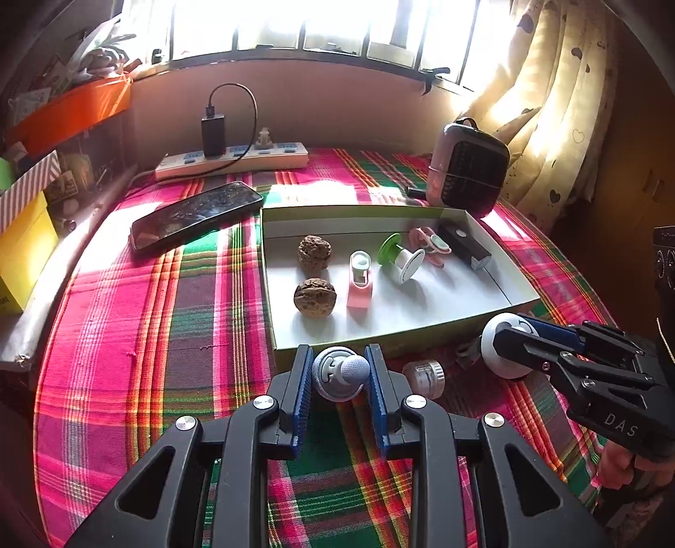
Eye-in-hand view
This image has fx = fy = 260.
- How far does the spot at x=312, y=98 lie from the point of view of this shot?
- Around 44.2 centimeters.
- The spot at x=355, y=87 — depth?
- Around 44.3 centimeters.
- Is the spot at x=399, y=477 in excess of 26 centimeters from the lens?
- No.
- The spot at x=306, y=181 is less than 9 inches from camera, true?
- No.
